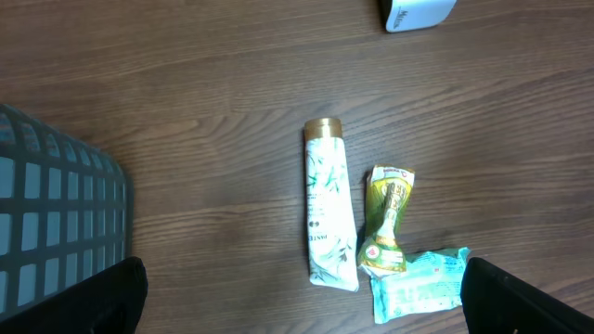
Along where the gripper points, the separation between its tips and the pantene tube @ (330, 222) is 9 inches.
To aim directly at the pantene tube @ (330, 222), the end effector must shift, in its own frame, down.
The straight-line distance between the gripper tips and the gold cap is 12 inches.
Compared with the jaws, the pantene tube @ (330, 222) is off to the right.
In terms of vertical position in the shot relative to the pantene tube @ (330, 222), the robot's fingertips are further down.
